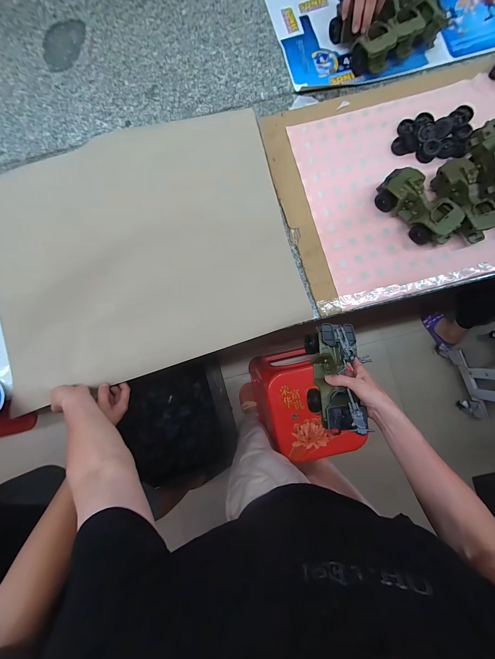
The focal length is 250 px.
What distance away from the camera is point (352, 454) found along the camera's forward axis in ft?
4.424

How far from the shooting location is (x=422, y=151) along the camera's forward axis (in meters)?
0.600

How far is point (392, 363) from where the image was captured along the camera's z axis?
1.273m

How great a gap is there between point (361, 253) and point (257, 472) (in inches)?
22.04

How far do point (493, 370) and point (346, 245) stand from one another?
92.4cm

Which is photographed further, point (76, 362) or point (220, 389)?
point (220, 389)

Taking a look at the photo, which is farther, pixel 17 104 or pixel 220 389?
pixel 220 389

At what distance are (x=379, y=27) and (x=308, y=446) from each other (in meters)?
1.094

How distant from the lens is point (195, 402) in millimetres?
1010

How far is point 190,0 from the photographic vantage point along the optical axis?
0.682 metres

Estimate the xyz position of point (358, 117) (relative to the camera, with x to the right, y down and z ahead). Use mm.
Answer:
(272, -523, 618)

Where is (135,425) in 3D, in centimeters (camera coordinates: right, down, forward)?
(-43.7, 37.5, 98.0)

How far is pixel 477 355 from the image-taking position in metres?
1.280

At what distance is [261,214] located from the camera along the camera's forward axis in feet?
1.992

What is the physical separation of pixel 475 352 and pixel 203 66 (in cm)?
164.1

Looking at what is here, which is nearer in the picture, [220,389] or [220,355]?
[220,389]

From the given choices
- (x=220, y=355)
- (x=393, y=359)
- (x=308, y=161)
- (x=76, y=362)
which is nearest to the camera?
(x=76, y=362)

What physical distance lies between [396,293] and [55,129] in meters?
0.969

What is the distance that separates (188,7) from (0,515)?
4.264ft

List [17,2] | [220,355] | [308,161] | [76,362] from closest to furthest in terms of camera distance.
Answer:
[76,362] → [308,161] → [17,2] → [220,355]

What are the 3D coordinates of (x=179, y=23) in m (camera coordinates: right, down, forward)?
(-0.185, -0.830, 0.678)

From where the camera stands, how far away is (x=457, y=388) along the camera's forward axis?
3.832 feet

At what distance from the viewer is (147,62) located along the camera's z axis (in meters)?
0.671
